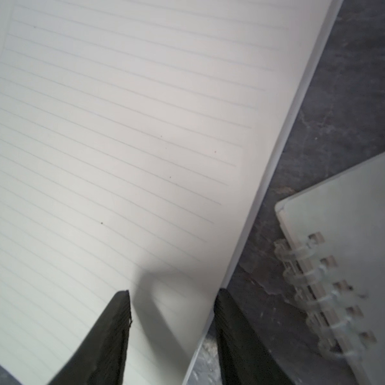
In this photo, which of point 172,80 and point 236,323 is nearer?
point 236,323

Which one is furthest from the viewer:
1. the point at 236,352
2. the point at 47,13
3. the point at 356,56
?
the point at 47,13

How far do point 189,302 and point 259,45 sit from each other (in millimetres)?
117

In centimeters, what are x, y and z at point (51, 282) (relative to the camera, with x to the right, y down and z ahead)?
(-8.2, 4.9, 11.9)

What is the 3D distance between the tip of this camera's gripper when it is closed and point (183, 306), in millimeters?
13

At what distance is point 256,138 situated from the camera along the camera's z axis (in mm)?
101

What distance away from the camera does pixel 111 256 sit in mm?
112

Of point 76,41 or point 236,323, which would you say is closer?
point 236,323

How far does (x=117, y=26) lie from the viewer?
110mm

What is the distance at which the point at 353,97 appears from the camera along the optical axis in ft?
0.32

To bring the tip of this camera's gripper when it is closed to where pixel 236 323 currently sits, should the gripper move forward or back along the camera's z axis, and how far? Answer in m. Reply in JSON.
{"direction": "back", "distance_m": 0.020}

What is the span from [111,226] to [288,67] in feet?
0.36

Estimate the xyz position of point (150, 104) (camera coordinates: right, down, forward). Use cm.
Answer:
(-2.2, -4.2, 10.7)

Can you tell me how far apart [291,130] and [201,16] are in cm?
6.6

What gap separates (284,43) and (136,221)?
0.10 meters

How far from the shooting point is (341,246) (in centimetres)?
9.7

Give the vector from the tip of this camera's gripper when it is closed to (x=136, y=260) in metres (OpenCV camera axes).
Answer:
(-0.020, -0.015, 0.014)

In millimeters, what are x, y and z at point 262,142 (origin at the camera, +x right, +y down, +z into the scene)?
(31, -21, 101)

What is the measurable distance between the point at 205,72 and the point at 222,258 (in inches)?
3.25

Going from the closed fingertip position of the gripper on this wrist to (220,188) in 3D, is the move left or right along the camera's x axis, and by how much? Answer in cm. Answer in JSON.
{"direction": "right", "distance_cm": 2.2}

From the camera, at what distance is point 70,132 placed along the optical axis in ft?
0.38

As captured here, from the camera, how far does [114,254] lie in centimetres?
11.2

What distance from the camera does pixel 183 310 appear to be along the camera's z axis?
0.353 ft

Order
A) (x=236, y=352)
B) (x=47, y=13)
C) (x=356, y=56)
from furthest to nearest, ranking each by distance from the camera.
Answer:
(x=47, y=13) > (x=356, y=56) > (x=236, y=352)

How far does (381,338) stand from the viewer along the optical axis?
0.10m

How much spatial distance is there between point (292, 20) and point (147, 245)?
0.12 meters
